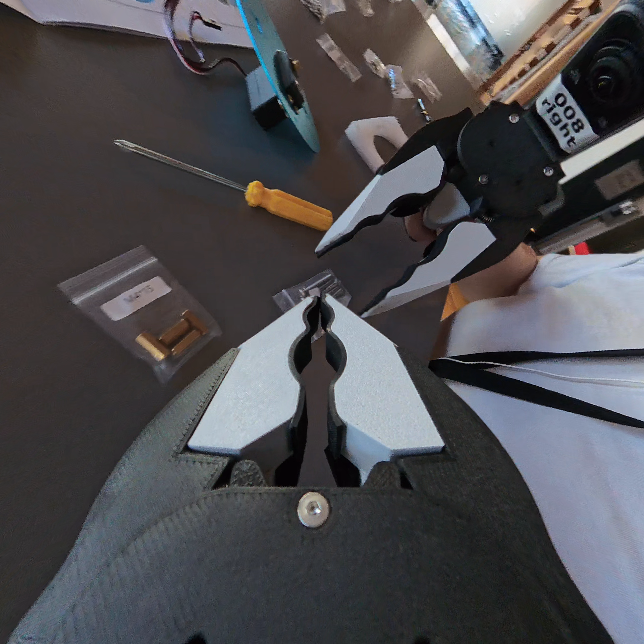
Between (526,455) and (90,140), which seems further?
(526,455)

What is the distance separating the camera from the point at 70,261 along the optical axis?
125 mm

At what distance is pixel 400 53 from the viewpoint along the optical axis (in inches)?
20.11

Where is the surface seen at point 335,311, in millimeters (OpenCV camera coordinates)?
(6, -5, 117)

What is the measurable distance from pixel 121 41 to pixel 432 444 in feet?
0.97

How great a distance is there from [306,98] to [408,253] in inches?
7.74

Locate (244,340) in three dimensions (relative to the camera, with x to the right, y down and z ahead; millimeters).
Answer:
(-46, 11, 160)

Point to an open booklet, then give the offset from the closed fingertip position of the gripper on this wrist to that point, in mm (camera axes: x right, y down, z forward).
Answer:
(104,14), offset (-144, -190, 27)

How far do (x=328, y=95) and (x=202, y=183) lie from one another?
23.3cm

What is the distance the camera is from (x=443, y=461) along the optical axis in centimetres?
6.2

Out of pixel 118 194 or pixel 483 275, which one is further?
pixel 483 275

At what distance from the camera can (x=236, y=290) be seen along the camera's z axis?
168mm

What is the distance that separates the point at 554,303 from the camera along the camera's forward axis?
0.828 feet

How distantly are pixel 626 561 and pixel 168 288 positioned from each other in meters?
0.27

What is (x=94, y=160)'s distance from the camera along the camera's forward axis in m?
0.15

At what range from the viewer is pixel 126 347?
12.6 cm

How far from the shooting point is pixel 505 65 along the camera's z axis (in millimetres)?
4638

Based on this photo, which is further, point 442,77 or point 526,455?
point 442,77
